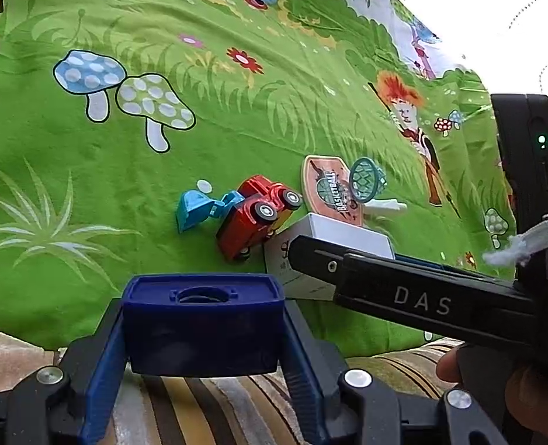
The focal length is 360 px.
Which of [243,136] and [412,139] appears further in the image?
[412,139]

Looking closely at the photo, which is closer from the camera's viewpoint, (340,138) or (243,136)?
(243,136)

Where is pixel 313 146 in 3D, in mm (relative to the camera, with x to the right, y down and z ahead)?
(37, -67, 319)

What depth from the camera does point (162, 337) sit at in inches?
3.97

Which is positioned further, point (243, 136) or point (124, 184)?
point (243, 136)

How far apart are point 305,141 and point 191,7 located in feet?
0.608

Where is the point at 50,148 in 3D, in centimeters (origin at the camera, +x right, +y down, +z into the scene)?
(-11.1, -3.8, 15.3)

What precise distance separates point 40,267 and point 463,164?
0.592 m

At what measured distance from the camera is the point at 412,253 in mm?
351

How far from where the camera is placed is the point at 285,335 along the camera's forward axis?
0.104 meters

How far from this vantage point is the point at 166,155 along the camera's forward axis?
207 millimetres

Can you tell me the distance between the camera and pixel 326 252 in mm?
171

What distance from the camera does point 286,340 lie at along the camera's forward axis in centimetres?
10.2

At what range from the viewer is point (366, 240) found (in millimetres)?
224

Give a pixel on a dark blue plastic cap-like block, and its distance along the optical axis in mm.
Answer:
(202, 322), 103 mm

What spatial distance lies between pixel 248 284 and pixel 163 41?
0.234 metres

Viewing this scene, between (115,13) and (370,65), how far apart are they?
16.60 inches

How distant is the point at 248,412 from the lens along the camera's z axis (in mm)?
114
